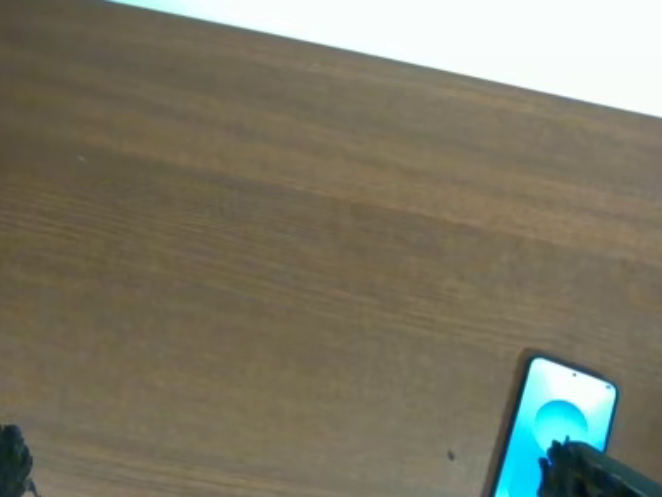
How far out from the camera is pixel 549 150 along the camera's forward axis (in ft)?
1.749

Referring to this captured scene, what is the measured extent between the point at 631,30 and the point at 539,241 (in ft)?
0.594

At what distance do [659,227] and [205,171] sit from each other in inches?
16.24

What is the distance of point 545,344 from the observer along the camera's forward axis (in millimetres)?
480

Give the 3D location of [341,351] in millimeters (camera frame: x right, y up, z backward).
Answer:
(8, -85, -460)

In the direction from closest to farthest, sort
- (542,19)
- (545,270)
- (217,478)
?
(217,478) < (542,19) < (545,270)

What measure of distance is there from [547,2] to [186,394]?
1.373ft

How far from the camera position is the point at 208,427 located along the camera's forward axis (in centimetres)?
43.1

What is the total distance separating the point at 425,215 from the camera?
50.2cm

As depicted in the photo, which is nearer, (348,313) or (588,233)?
(348,313)

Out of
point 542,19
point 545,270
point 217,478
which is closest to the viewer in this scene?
point 217,478

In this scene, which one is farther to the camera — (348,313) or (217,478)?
(348,313)

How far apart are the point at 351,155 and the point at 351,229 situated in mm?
70

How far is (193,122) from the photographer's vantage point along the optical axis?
50.4cm

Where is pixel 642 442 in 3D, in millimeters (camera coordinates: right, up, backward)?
(254, -160, -465)

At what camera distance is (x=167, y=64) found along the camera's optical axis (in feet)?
1.699

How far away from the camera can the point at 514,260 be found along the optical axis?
0.499 metres

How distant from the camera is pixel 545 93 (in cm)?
55.0

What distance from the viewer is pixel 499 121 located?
53.6 cm

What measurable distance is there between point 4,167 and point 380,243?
33.6 cm

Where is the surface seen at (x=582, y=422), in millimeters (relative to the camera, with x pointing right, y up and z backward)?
(202, -141, -457)

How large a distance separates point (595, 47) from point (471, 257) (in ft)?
0.662

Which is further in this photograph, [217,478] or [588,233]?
[588,233]
